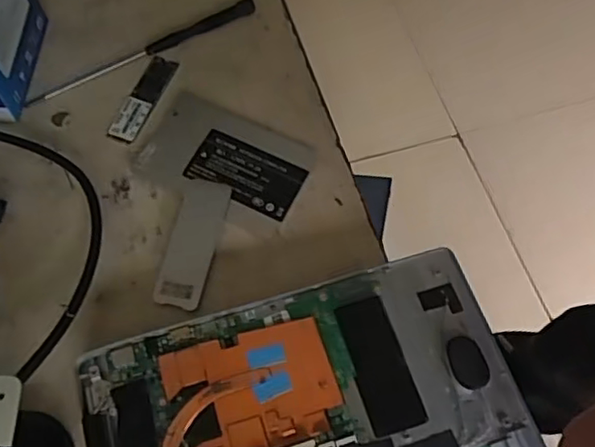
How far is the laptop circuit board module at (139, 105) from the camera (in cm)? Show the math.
Opposite edges: (166, 59), (116, 140)
Physical size ≈ 7.0 cm
Apparent size = √((166 - 116)² + (140 - 59)²) = 95 px
Focal length ≈ 620 px
Distance = focal length × physical size / apparent size = 620 × 7.0 / 95 = 45.7 cm
